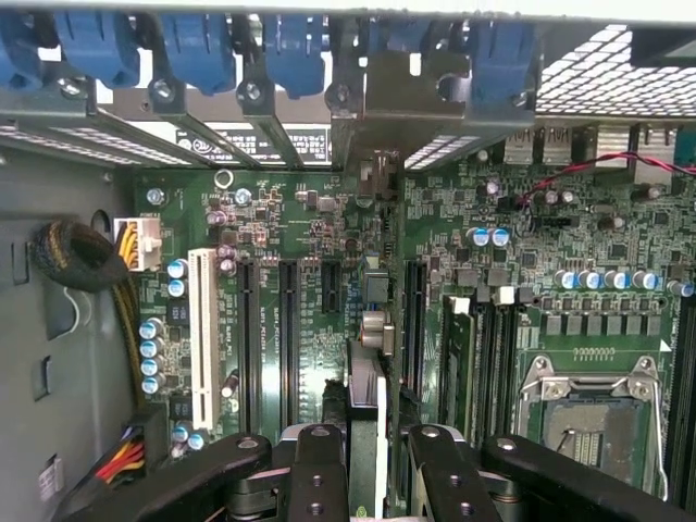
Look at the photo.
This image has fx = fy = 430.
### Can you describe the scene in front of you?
I'm looking into an open computer case with a large green circuit board full of slots, capacitors and a metal-framed socket. Blue plastic parts and metal brackets run along the top, and bundled cables sit on the left. My black gripper fingers reach in from the bottom.

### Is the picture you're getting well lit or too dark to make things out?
Well lit

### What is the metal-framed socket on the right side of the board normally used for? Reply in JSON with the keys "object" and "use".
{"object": "CPU socket", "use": "holding a processor and connecting it to the motherboard"}

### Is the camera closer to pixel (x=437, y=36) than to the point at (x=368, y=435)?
yes

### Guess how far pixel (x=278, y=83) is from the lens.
3.5 in

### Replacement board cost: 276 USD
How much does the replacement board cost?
The replacement board costs 276 USD.

